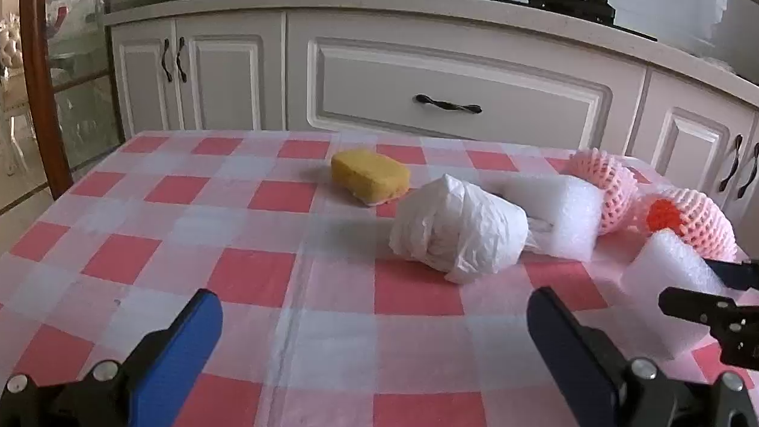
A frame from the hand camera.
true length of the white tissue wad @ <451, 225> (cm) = 9
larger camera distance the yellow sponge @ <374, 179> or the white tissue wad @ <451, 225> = yellow sponge
